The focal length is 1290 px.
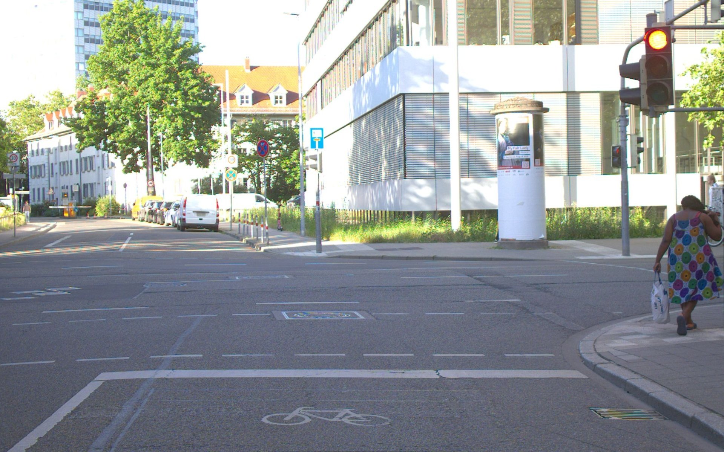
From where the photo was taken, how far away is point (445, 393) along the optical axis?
34.4ft

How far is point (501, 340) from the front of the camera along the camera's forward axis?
46.8 ft

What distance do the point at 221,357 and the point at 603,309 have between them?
22.7ft

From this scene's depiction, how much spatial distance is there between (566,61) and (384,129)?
10.6m

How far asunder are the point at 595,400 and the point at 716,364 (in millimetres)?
1700

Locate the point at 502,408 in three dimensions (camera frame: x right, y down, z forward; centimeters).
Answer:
(109, 142, 987)

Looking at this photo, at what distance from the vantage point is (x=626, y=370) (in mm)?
11553

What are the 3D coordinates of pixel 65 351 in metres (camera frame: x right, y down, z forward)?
(-3.07, 1.36, 13.51)

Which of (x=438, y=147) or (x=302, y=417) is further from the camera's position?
(x=438, y=147)

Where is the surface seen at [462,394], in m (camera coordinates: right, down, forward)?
(0.84, 1.41, 10.59)

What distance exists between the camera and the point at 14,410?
31.9 feet

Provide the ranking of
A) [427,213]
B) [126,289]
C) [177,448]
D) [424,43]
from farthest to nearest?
[424,43], [427,213], [126,289], [177,448]

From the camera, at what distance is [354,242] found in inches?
1637

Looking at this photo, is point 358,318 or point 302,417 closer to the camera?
point 302,417

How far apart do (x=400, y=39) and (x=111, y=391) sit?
139 feet

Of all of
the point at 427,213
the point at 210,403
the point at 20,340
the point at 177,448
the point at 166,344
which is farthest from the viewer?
the point at 427,213

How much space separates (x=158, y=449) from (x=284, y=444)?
790 millimetres

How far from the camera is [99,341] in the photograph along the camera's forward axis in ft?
47.4

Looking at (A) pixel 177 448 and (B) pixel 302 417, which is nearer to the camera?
(A) pixel 177 448

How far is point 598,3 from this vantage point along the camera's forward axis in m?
47.8

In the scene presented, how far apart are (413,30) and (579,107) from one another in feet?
22.1

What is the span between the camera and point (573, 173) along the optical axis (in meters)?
47.7

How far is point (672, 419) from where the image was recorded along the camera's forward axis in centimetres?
956
